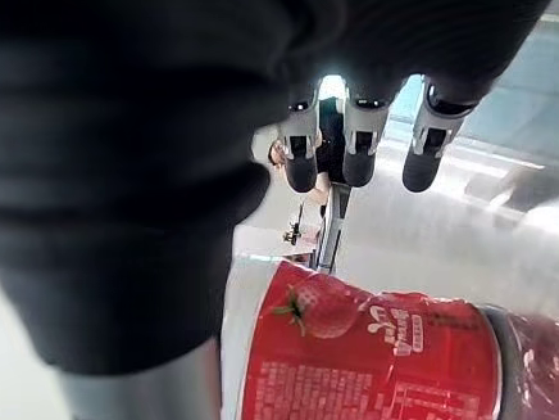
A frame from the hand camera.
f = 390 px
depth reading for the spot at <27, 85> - 4.7 cm
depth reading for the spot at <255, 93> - 5.9 cm
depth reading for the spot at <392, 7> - 7.3 cm
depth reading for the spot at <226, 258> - 6.6 cm
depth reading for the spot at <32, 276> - 5.6 cm
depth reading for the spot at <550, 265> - 17.0 cm
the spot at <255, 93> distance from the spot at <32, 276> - 4.1 cm
